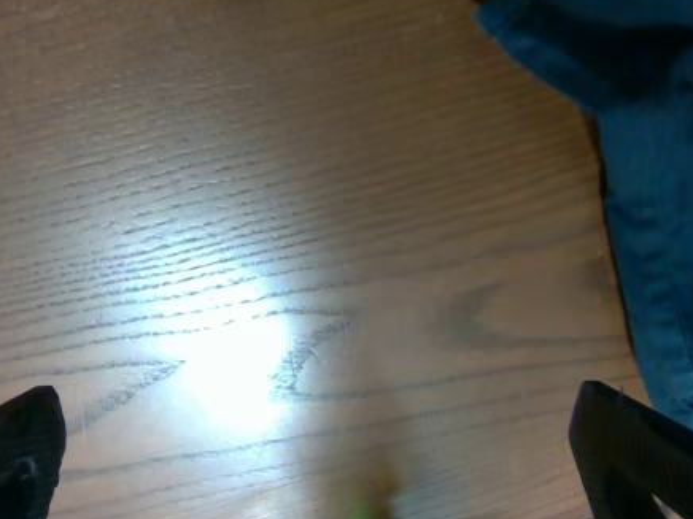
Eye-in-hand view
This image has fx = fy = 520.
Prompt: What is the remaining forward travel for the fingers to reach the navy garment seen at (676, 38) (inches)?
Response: Looks like 6.3 inches.

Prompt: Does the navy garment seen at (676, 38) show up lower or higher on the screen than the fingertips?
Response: In the picture, the navy garment seen at (676, 38) appears higher than the fingertips.

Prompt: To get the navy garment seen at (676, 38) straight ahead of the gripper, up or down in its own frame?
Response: It's up.

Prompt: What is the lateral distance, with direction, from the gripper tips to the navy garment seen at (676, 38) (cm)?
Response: Approximately 15.2 centimeters to the right.

